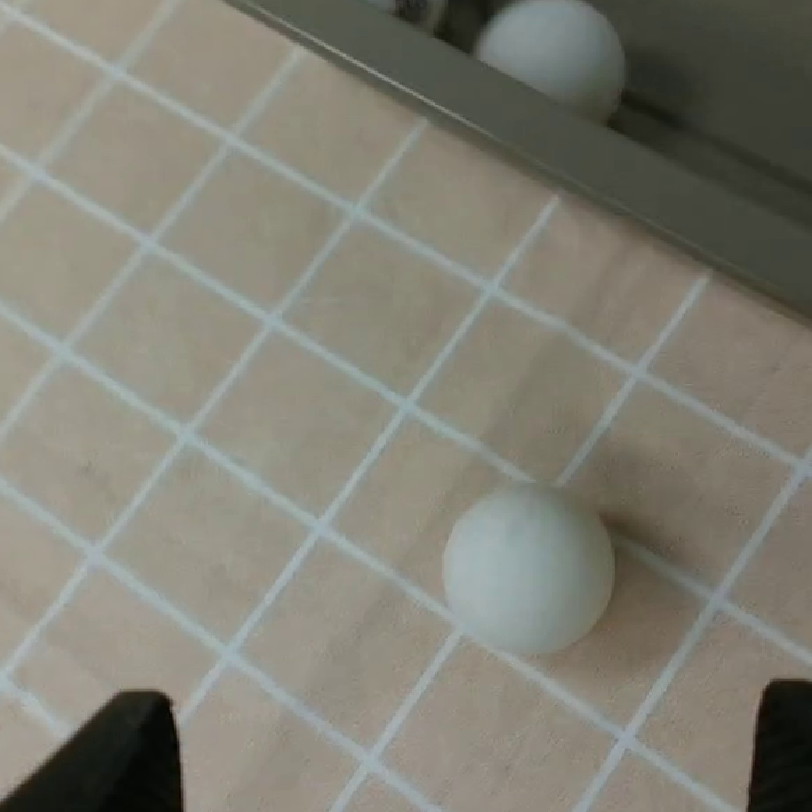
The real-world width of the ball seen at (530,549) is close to 38 mm.
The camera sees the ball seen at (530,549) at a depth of 281 mm.
